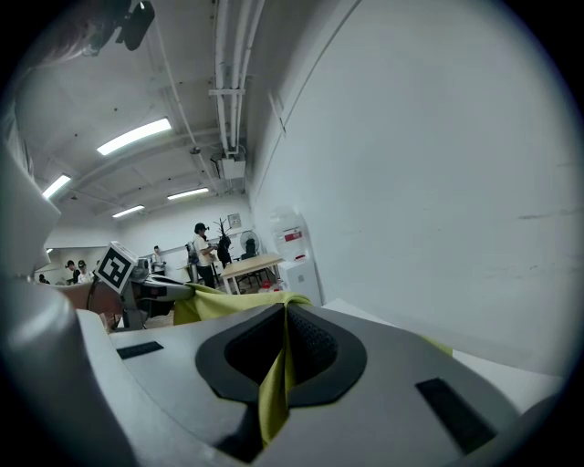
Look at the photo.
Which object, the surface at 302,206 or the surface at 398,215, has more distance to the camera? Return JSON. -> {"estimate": "surface at 302,206"}
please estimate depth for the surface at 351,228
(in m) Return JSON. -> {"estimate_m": 0.74}
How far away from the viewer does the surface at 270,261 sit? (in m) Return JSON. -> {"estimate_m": 2.03}
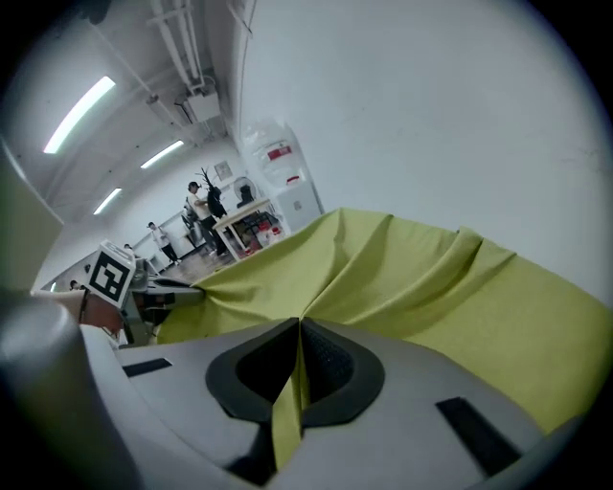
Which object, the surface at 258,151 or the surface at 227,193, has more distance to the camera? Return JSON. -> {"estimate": "surface at 227,193"}
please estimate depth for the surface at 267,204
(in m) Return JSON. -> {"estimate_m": 1.76}
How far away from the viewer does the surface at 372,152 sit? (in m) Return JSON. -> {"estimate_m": 0.46}
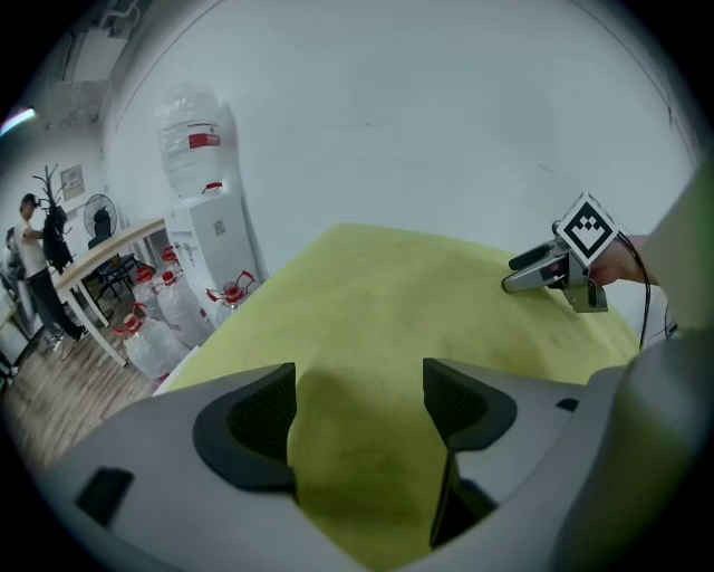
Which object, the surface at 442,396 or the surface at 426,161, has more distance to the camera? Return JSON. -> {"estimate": "surface at 426,161"}
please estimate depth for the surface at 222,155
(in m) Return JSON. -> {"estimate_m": 0.51}
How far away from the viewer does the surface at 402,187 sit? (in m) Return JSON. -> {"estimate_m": 0.53}
